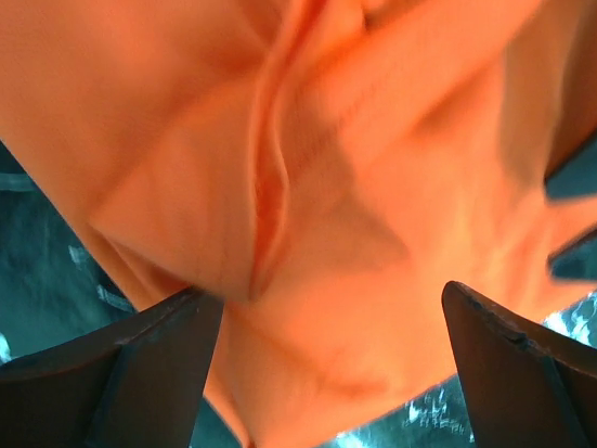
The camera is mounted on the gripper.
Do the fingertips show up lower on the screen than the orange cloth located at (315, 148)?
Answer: Yes
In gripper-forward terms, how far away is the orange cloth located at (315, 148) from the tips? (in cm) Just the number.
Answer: 2.5
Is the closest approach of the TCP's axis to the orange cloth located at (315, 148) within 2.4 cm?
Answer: No
